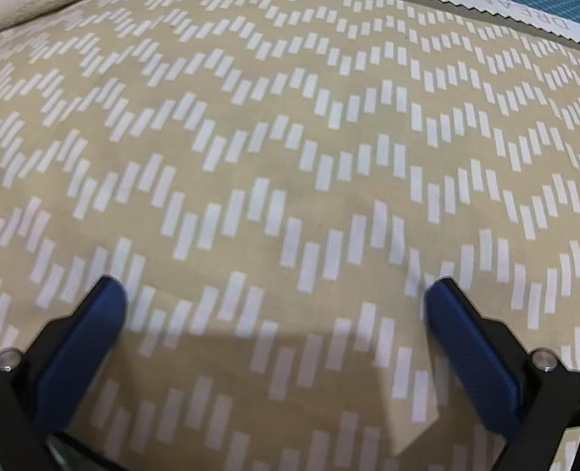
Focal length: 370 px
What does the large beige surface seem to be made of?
Fabric, probably cotton
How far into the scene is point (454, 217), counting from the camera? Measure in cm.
About 12.1 cm.
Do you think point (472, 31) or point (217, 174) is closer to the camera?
Point (217, 174).
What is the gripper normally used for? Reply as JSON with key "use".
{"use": "grasping and holding objects"}
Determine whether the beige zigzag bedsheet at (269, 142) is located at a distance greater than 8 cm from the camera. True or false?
True.
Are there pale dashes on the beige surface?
Yes, pale dashes cover the beige surface.
